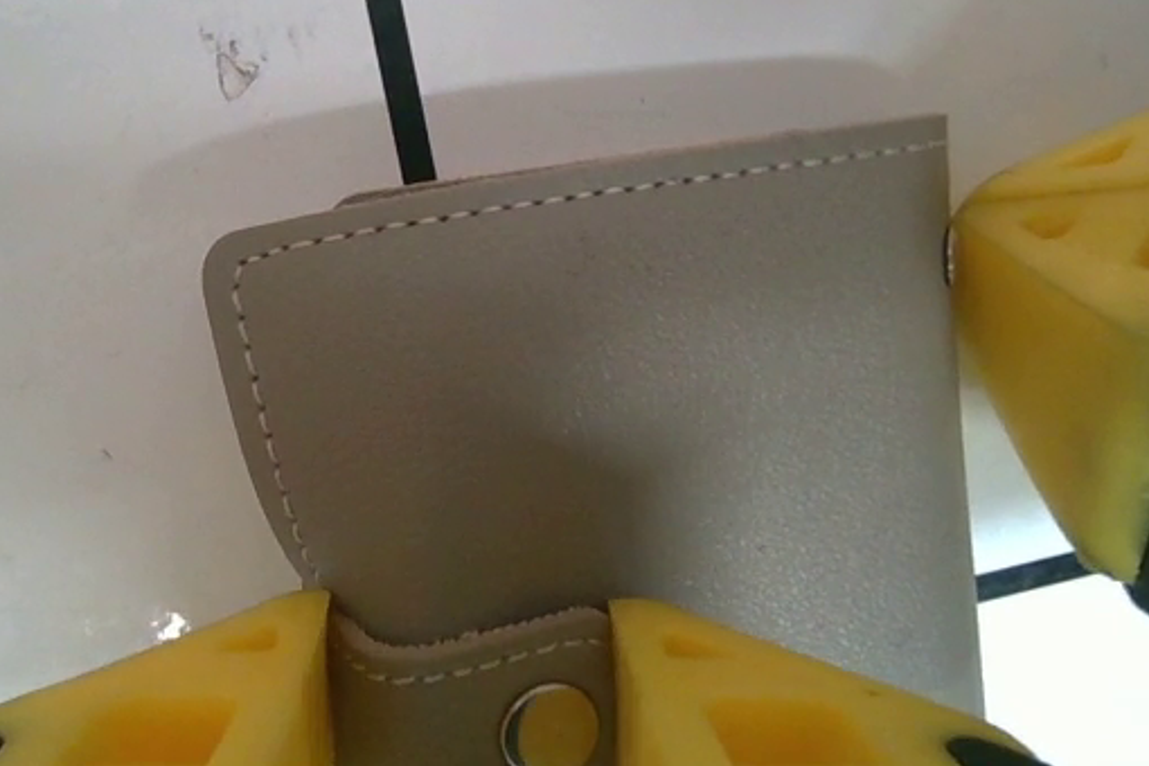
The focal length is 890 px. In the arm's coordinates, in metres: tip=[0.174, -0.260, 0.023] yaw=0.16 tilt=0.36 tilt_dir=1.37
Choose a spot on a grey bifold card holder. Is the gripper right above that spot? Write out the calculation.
Grey bifold card holder: pixel (541, 395)
Spot straight below the gripper: (473, 640)
Gap right in the picture: about 0.005 m
Gap up in the picture: about 0.027 m
Picture right, in the arm's axes = (cos(yaw), sin(yaw)) = (cos(0.16), sin(0.16)) = (0.987, 0.159)
Picture up, in the arm's axes = (-sin(yaw), cos(yaw)) = (-0.159, 0.987)
Move = gap right * picture right + gap up * picture up = 0.005 * (0.987, 0.159) + 0.027 * (-0.159, 0.987) = (0.001, 0.027) m
Target = tip + move = (0.174, -0.260) + (0.001, 0.027) = (0.175, -0.233) m
Distance to move = sqrt(0.001^2 + 0.027^2) = 0.027 m
Lined up (within 0.02 m)? 0.027 >= 0.02, so no
